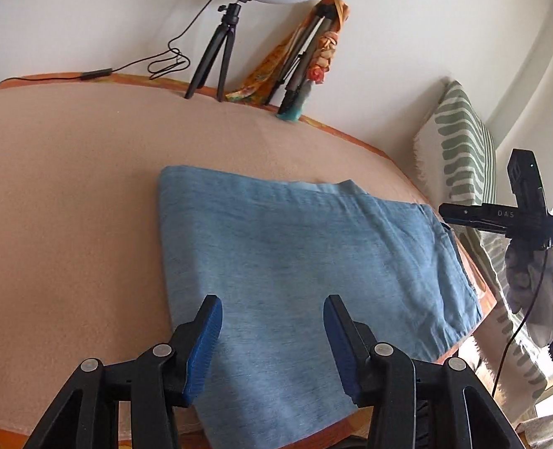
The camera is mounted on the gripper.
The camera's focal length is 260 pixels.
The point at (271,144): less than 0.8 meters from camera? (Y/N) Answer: Y
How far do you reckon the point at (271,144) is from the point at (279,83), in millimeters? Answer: ~174 millimeters
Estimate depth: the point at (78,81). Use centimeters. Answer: ~31.8 centimeters
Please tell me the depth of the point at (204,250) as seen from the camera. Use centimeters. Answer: ~19.9 centimeters
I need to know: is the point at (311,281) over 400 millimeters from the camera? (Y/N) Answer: N
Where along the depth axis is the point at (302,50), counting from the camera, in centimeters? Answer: ~44.3 centimeters
